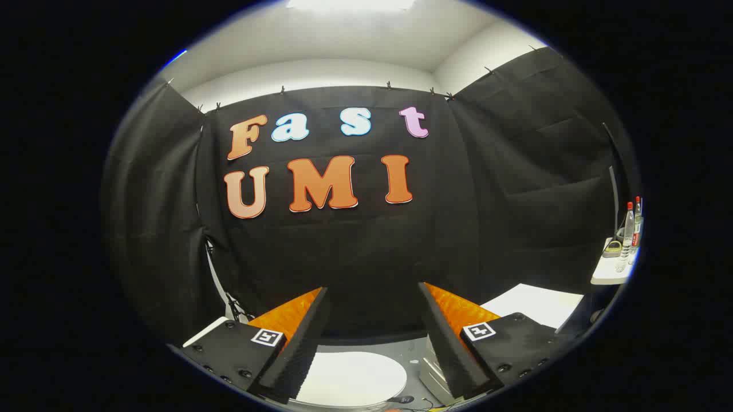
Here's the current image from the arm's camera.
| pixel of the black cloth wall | x=515, y=200 |
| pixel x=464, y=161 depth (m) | 1.20 |
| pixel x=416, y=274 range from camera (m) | 1.12 |
